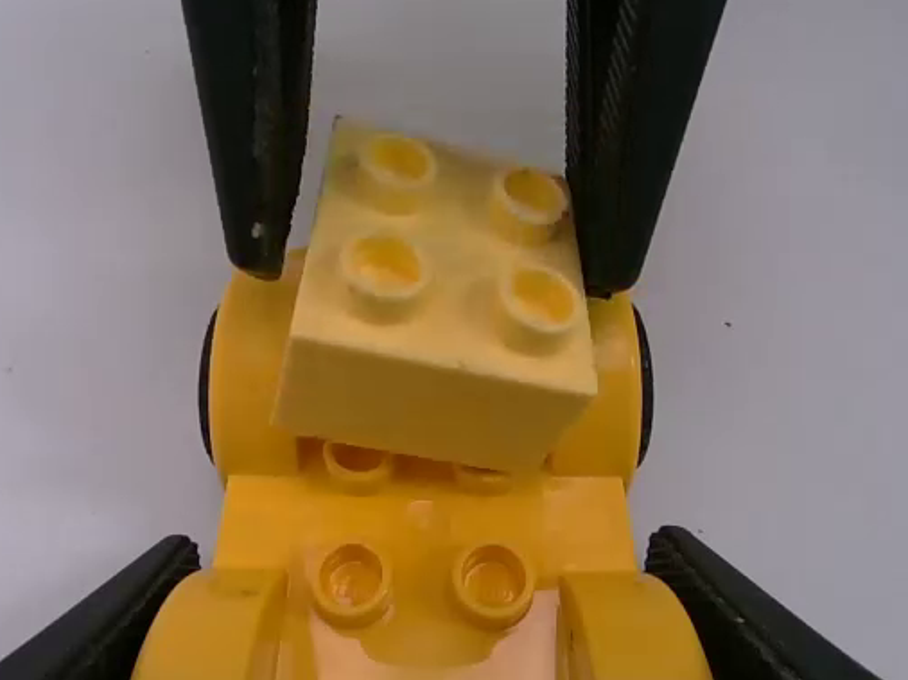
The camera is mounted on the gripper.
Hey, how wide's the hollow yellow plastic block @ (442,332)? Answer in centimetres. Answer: 3.2
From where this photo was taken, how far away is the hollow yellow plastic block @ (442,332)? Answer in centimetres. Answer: 7.3
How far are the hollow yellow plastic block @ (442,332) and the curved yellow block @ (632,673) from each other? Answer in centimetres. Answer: 3.8
